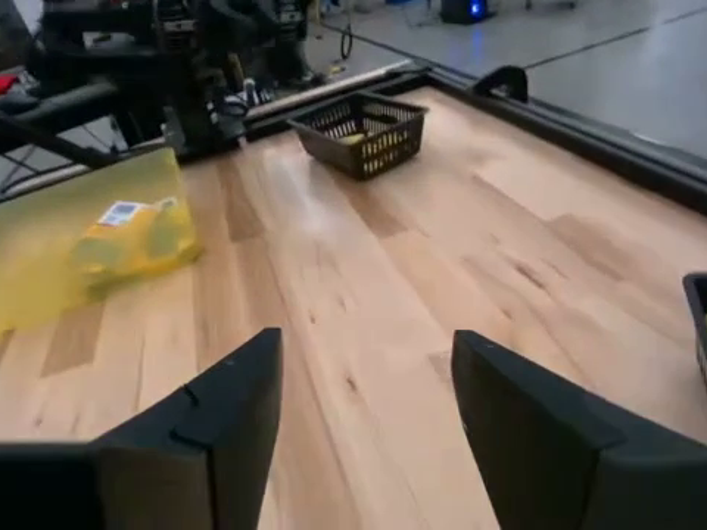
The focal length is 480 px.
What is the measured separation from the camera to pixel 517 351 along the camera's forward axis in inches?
12.14

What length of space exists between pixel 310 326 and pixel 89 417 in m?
0.172

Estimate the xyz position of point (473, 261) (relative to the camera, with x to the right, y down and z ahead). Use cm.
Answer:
(9.6, -0.3, 39.1)

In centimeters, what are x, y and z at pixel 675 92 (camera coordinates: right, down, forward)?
(165.6, -89.3, 255.9)

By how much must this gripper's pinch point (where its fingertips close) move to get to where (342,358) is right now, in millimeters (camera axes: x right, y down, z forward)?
(-11, 46, 222)

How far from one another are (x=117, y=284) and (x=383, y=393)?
30.3 centimetres

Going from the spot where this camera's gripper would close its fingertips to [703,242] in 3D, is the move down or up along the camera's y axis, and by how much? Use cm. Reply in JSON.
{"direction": "up", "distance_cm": 3.5}

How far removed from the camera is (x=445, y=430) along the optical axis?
0.272 m

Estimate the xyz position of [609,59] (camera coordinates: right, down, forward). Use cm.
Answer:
(161.9, -130.6, 312.6)

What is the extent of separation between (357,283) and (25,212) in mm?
440

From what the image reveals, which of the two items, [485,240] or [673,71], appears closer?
[485,240]

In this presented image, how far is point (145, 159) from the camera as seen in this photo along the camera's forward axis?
58.4 cm

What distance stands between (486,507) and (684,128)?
2.554 m

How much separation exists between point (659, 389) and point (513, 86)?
0.492m

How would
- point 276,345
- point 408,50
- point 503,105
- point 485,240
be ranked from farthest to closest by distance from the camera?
point 408,50 > point 503,105 > point 485,240 > point 276,345

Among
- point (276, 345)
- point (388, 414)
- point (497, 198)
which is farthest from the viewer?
point (497, 198)

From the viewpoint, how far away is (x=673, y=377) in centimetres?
27.4

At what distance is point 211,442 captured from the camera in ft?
0.197

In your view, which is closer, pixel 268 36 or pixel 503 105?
pixel 268 36

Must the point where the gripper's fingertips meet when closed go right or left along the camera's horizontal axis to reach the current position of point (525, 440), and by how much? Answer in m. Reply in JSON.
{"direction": "right", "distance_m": 0.023}

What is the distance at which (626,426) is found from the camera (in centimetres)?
6.5

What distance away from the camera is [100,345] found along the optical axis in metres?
0.395

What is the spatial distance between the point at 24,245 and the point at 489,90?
2.047ft

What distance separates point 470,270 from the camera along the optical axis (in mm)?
382

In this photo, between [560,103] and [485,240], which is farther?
[560,103]

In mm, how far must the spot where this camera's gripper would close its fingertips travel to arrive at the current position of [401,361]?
216

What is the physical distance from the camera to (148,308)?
42.4 centimetres
